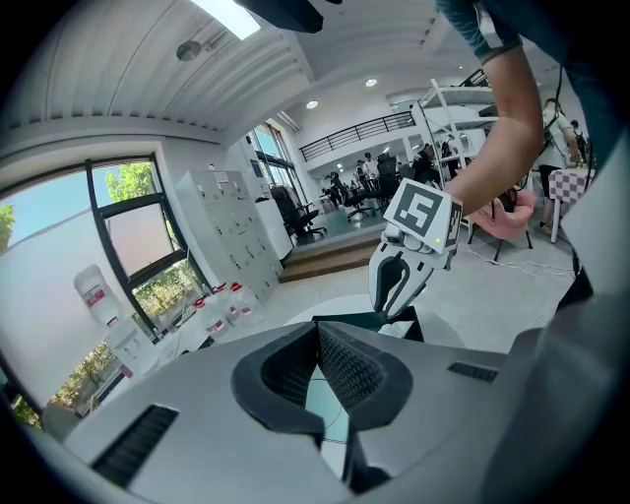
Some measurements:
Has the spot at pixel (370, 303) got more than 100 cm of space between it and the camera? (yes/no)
no
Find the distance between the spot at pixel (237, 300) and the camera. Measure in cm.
about 150.7 cm
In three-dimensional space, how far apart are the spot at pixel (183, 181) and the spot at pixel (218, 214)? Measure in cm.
about 62.0 cm
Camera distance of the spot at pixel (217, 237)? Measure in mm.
about 1543 mm
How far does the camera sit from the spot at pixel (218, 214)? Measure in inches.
about 63.5 in
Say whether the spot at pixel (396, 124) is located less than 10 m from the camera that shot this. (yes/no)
yes
